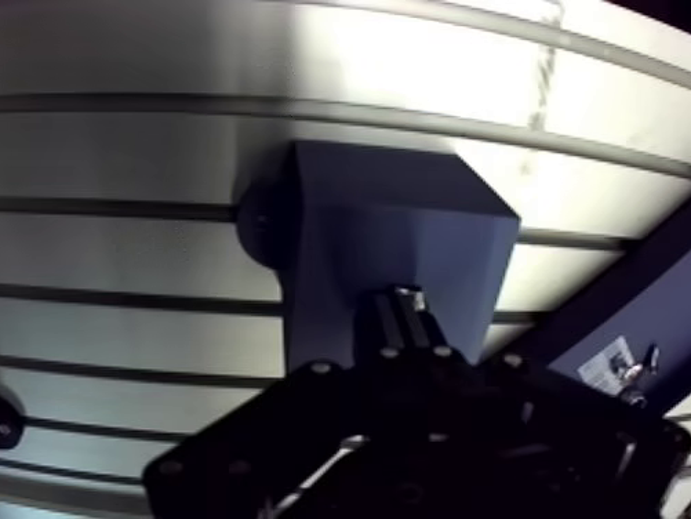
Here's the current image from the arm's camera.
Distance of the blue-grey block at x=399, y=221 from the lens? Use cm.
16.9 centimetres
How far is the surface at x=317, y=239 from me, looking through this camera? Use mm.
168 millimetres
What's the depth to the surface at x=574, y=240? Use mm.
274 millimetres
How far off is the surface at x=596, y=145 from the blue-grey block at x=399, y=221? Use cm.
14.7 centimetres
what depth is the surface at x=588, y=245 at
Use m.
0.274 metres
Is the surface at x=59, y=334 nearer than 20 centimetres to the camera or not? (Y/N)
N
